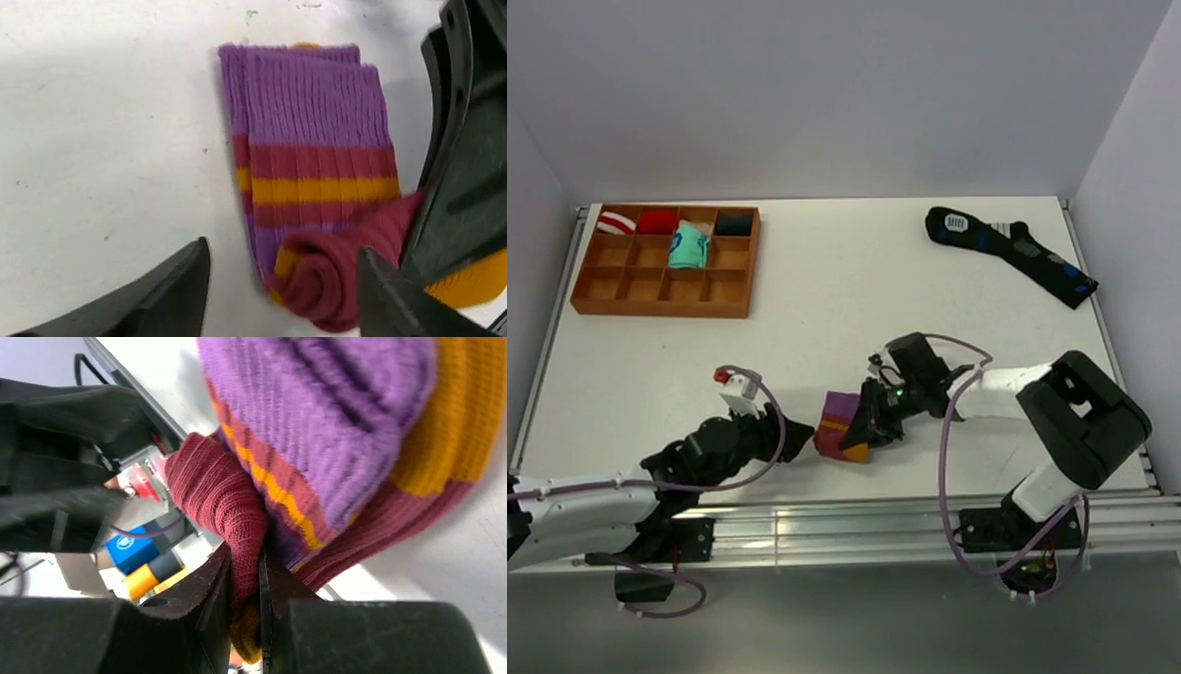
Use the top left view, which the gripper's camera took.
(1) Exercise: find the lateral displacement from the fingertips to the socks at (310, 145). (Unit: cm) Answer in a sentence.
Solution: The arm's lateral step to align the jaws with the socks at (310, 145) is 0.9 cm right.
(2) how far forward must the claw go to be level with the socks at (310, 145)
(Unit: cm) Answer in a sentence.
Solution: Projected onto the approach axis, the distance from the fingertips to the socks at (310, 145) comes to 7.5 cm.
